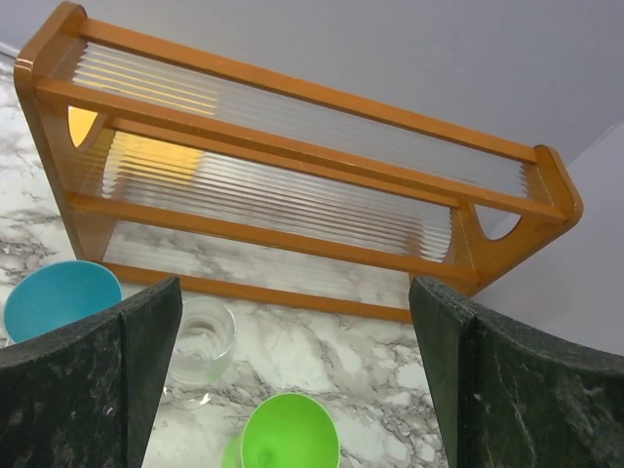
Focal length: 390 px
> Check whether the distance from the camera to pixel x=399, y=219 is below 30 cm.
No.
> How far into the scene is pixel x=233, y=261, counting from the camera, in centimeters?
Close to 57.2 cm.
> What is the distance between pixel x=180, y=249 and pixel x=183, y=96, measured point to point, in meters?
That's roughly 0.289 m.
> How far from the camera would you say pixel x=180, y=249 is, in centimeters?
I'd estimate 55.6 cm.
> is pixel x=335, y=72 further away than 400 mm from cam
Yes.
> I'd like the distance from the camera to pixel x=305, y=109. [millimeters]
361 mm or so.
